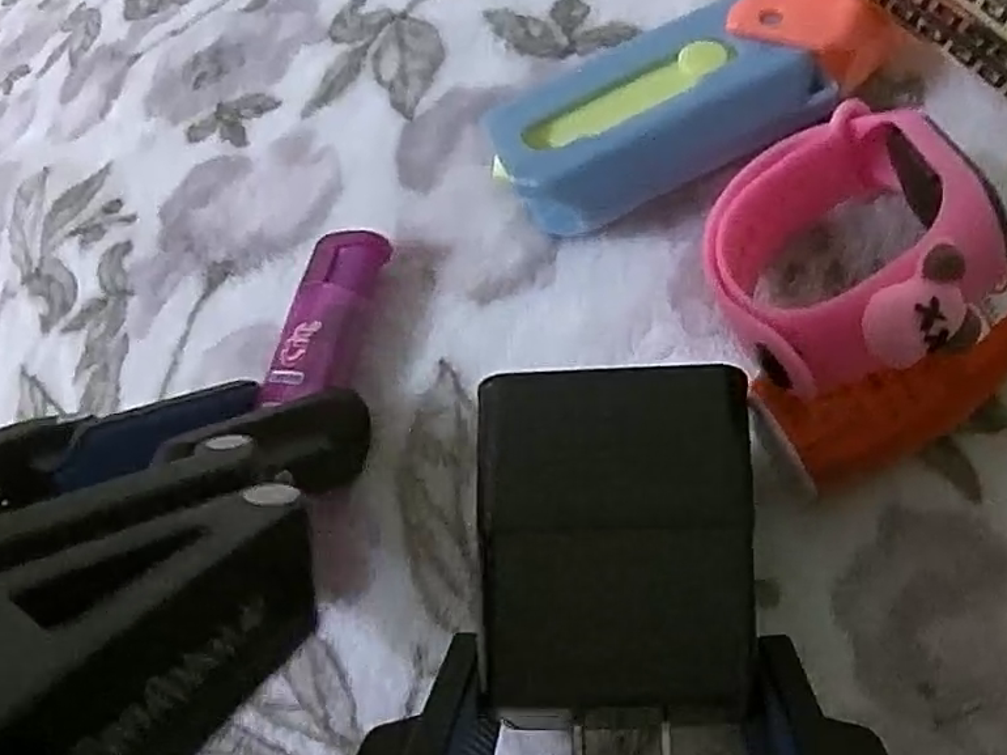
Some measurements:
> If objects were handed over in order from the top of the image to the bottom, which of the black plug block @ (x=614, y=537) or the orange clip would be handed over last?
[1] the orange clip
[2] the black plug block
[2]
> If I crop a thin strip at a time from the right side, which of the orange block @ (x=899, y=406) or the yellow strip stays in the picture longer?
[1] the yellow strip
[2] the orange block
[1]
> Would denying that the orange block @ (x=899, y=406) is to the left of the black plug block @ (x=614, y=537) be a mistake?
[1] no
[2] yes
[1]
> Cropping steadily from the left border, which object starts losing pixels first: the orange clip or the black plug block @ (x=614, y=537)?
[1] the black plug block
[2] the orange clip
[1]
